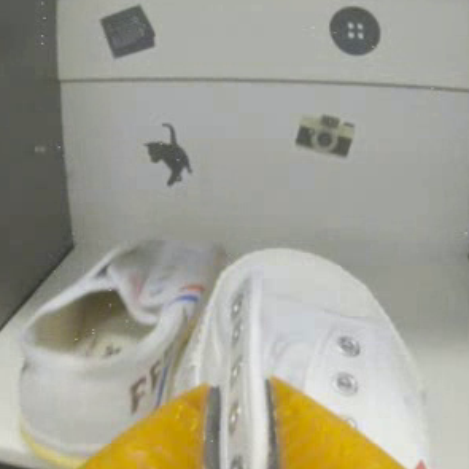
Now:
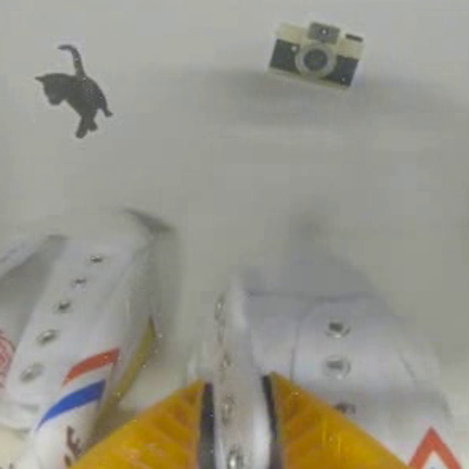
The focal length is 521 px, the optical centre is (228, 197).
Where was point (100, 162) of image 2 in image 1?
[182, 203]
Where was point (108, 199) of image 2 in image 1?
[187, 229]
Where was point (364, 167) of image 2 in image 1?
[358, 211]
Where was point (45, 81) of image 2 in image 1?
[149, 147]
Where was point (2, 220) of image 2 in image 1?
[103, 242]
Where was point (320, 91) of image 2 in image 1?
[327, 160]
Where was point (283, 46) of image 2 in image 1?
[304, 130]
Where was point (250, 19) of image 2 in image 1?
[282, 113]
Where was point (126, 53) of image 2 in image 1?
[203, 131]
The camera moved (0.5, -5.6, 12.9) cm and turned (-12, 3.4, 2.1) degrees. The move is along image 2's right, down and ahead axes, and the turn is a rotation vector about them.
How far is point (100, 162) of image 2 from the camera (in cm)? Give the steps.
Match in image 1: (182, 203)
Lens distortion: too large to triangulate
Depth ≈ 26.3 cm
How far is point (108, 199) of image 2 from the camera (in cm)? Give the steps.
Match in image 1: (187, 229)
Lens distortion: too large to triangulate
Depth ≈ 27.6 cm
